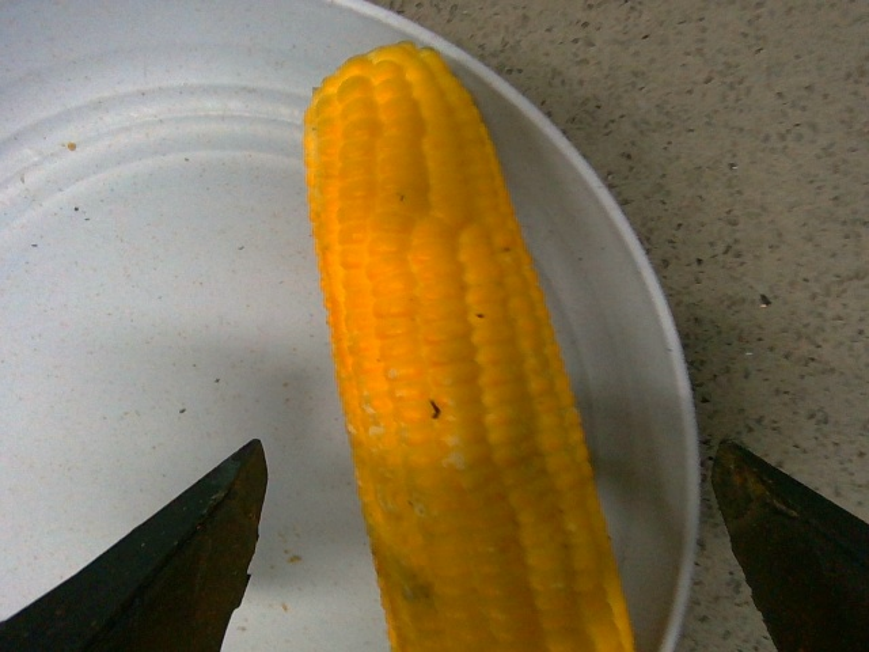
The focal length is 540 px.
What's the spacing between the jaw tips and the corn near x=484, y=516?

Close to 0.012 m.

